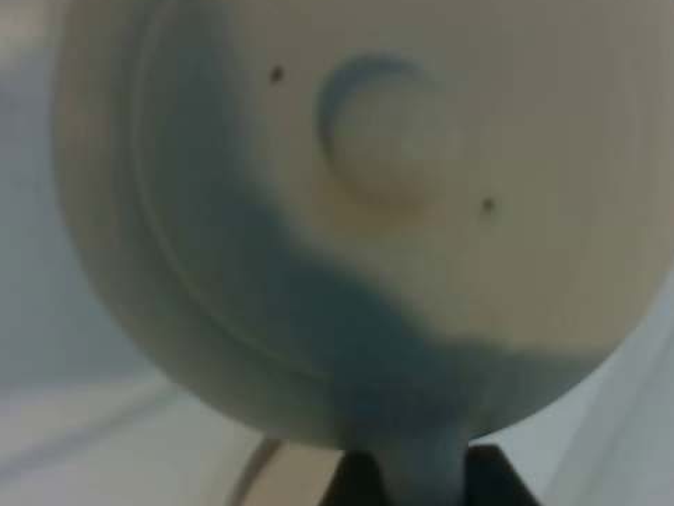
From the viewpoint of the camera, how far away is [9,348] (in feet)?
0.62

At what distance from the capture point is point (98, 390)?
21.2cm

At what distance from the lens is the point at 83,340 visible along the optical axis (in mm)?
202

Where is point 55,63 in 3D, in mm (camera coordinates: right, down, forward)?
(-52, -35, 164)

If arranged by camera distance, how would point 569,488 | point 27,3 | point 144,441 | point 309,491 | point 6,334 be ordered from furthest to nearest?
point 569,488, point 309,491, point 144,441, point 6,334, point 27,3

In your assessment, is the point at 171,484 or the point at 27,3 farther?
the point at 171,484

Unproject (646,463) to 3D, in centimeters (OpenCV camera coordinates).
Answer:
(17.1, 11.6, 46.3)

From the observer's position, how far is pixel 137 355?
0.21 metres

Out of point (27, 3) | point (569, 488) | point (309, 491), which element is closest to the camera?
point (27, 3)

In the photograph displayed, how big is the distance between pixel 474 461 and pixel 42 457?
0.457 ft

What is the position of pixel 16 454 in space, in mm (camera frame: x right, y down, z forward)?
(-76, 48, 206)

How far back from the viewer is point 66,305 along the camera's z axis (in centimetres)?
19.4

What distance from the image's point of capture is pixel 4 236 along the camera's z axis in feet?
0.58

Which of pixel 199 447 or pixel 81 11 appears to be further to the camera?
pixel 199 447

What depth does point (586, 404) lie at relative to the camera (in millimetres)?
435

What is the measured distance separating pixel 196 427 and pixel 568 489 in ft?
0.99

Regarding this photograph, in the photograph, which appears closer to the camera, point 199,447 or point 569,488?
point 199,447

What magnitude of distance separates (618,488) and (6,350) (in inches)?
14.93

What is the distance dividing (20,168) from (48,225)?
1.5cm

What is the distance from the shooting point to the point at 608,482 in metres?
0.47

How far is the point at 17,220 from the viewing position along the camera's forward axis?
0.18 meters

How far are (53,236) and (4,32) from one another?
1.76 inches
